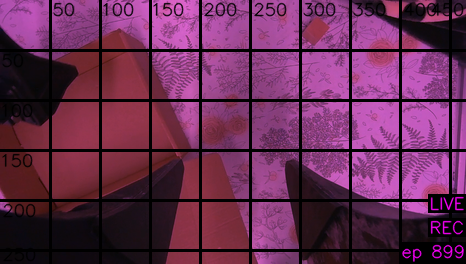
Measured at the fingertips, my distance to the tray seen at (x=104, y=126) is 0.314 metres.
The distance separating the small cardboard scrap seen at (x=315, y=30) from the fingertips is 0.267 metres.
